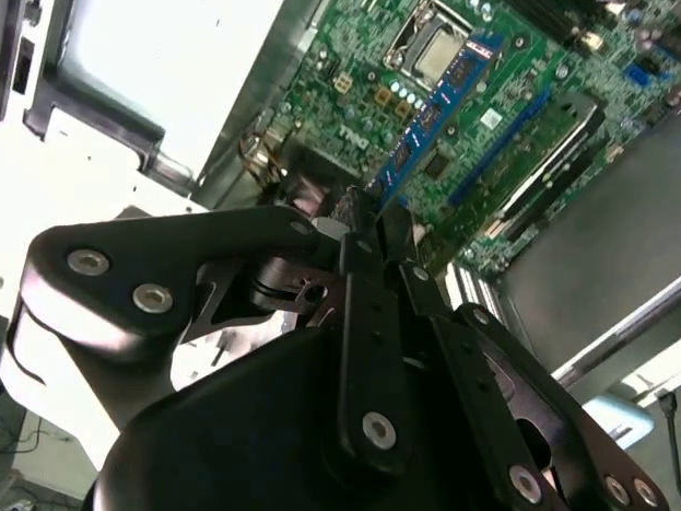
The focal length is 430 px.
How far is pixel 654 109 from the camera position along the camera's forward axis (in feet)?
1.021

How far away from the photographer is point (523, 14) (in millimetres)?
292

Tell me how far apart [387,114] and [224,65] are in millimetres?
170

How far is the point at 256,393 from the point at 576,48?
12.71 inches

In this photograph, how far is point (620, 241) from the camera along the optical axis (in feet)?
0.982

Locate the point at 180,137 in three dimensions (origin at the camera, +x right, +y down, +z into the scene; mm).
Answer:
(-78, -58, 210)

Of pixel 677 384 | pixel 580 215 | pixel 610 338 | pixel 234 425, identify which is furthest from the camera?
pixel 677 384

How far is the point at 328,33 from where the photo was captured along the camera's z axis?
1.013ft

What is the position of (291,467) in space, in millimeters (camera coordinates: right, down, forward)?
(-7, 30, 62)

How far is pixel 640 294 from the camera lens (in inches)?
10.20

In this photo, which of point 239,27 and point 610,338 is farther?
point 610,338

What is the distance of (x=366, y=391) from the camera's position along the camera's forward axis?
0.072m

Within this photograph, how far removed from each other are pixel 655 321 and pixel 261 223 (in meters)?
0.223

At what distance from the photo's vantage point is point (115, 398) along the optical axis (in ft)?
0.227

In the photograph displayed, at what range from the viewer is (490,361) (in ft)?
0.373

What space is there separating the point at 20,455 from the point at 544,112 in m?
2.511

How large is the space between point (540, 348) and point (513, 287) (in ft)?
0.248

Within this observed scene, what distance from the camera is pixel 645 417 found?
478 mm

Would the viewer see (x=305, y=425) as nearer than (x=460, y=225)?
Yes

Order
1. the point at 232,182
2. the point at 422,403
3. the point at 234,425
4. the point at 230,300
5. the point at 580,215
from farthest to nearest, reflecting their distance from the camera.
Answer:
the point at 580,215, the point at 232,182, the point at 230,300, the point at 422,403, the point at 234,425

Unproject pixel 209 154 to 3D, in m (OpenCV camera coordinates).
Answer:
(-0.065, -0.050, 0.214)

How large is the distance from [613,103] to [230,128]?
0.279 metres

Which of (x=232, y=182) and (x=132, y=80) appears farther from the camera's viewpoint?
(x=232, y=182)
